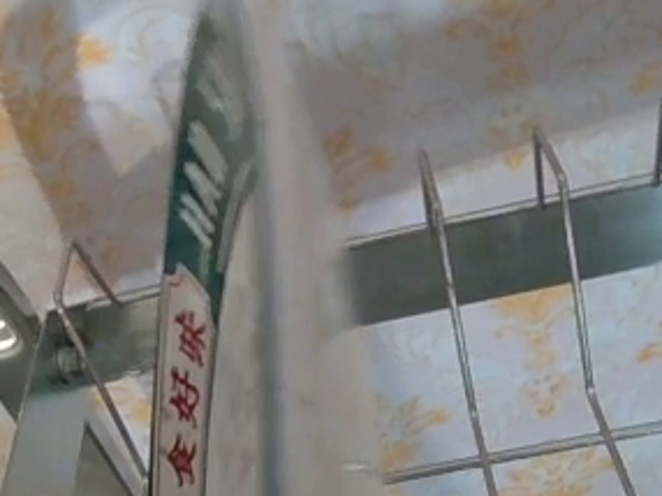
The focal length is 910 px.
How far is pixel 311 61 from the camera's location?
275mm

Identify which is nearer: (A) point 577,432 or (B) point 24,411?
(B) point 24,411

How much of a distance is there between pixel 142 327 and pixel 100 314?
12 millimetres

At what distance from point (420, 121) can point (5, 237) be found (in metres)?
0.136

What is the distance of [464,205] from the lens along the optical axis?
31.2cm

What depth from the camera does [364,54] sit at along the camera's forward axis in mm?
277

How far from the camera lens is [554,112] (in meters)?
0.299

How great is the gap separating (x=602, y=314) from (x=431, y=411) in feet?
0.255

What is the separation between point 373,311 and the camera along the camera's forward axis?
24.1cm

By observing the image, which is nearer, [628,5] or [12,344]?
[12,344]

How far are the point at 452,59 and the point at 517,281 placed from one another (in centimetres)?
7.6

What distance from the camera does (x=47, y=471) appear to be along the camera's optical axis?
222mm

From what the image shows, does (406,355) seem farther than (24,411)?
Yes

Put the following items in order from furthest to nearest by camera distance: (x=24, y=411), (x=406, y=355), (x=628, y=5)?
(x=406, y=355)
(x=628, y=5)
(x=24, y=411)

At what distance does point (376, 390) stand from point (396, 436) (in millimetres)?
29

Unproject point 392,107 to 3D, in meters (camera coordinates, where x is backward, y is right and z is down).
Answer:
(-0.288, 0.019, -0.043)

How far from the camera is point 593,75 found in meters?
0.294

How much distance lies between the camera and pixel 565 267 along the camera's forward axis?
0.812 feet

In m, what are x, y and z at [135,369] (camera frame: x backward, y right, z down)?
(-0.257, -0.056, 0.035)

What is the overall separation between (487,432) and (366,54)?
177mm

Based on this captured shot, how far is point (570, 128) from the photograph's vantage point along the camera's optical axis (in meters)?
0.303

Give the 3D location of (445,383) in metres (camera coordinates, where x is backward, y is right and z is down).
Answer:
(-0.358, 0.046, 0.054)

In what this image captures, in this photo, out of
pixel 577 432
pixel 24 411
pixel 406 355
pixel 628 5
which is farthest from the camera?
pixel 577 432
